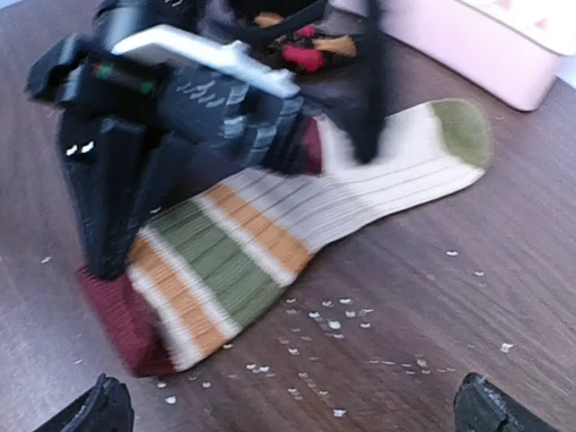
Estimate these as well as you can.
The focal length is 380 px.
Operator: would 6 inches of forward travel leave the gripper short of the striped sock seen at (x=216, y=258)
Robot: No
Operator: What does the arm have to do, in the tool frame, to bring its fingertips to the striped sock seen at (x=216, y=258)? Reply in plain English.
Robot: Using the gripper's own axes, the move from the fingertips to the striped sock seen at (x=216, y=258) is 0.039 meters to the left, 0.021 meters down and 0.107 meters forward.
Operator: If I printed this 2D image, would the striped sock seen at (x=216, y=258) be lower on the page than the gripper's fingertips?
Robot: No.
